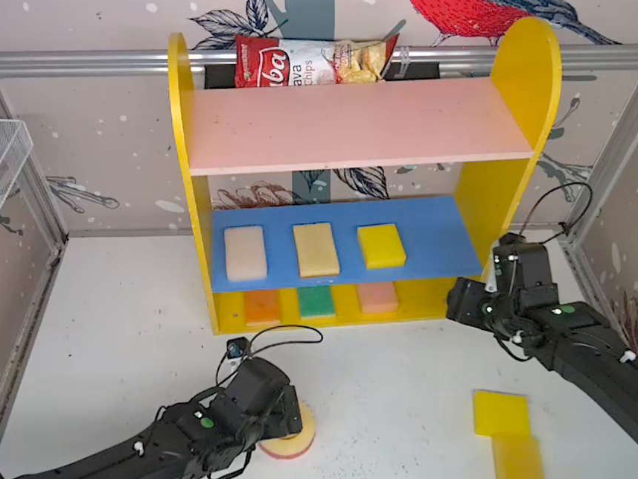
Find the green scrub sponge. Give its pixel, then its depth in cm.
(314, 302), 107.8 cm
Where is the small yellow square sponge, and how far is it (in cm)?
(382, 245), 98.5 cm
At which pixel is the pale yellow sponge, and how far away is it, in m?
(318, 255), 0.980 m
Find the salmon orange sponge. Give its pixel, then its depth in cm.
(376, 298), 106.7 cm
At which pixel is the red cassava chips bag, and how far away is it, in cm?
(260, 61), 87.9 cm
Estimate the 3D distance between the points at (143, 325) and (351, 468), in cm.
48.8
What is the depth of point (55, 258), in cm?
123.4
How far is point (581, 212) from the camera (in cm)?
123.5
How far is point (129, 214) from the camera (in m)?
1.232
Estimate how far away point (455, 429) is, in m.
0.938
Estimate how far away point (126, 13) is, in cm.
90.9
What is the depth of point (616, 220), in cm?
117.6
